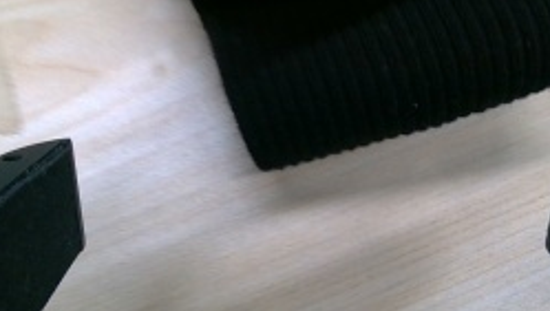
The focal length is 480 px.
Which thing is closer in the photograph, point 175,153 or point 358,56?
point 358,56

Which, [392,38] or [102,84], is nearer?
[392,38]

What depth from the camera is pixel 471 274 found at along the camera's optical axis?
0.121 m

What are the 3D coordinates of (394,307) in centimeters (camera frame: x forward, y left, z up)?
(11.9, -3.0, -3.8)

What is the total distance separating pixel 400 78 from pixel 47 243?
75mm

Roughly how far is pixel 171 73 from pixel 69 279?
61mm

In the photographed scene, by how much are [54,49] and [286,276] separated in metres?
0.092

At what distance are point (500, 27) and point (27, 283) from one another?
0.334 ft

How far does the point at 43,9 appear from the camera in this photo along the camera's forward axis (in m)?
0.143

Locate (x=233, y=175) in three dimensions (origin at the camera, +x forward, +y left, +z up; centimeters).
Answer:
(12.9, 1.1, -0.5)

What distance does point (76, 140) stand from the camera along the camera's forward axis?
13.1cm

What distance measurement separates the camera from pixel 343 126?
0.348 feet

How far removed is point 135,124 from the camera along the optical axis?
0.132 m

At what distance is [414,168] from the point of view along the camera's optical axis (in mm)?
129

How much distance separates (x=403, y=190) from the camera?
12.8 cm

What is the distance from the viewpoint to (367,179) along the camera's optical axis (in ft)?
0.421

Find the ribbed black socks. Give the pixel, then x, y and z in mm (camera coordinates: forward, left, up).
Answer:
(389,36), at (102, -25, 25)
